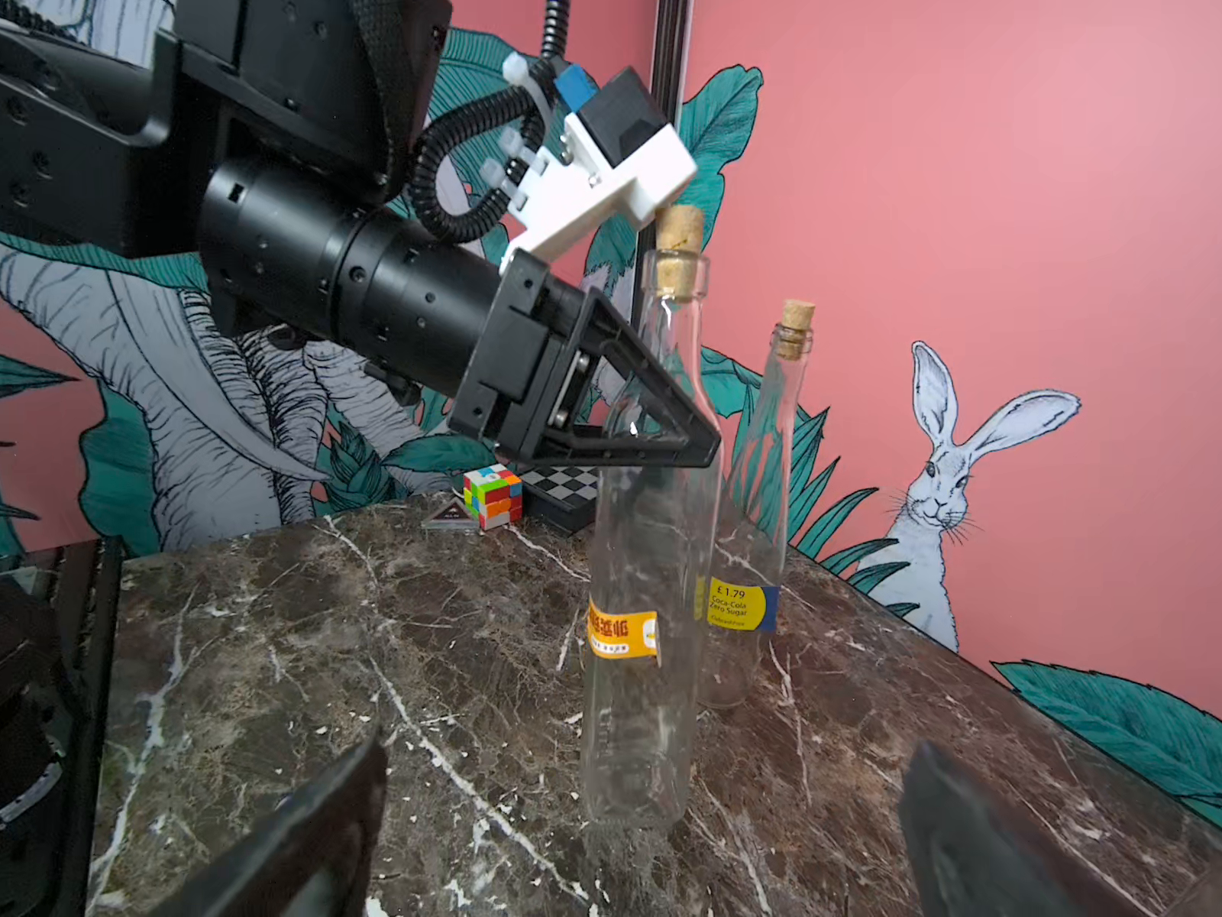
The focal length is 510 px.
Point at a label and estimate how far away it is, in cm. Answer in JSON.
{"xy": [625, 635], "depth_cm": 23.1}
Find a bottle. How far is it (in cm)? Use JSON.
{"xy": [655, 504], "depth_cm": 22.3}
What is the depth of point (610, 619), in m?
0.23
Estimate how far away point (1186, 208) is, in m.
0.41
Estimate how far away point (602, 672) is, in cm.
26.1
